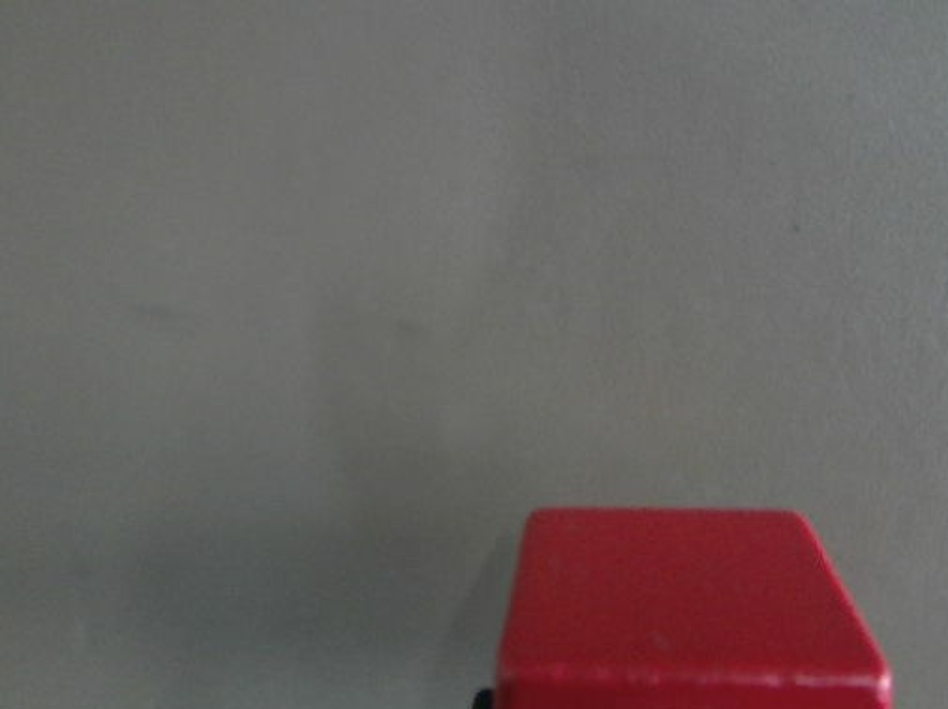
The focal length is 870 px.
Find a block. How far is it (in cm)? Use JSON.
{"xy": [650, 616], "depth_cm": 11.2}
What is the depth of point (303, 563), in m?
0.187
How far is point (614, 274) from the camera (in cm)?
18.0
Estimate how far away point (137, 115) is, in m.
0.176
